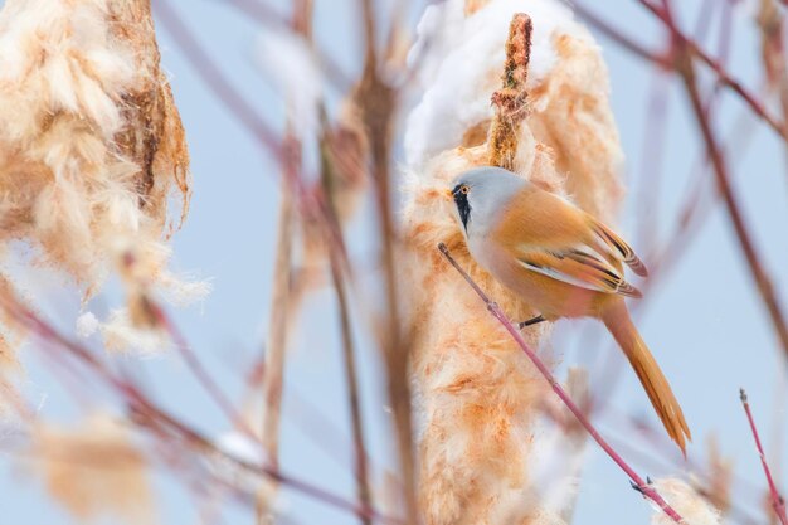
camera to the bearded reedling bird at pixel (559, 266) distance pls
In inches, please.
The depth of the bearded reedling bird at pixel (559, 266) is 27.8 in.
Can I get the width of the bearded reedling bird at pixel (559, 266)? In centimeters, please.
A gripper closing on the bearded reedling bird at pixel (559, 266) needs an opening of about 5.2 cm.
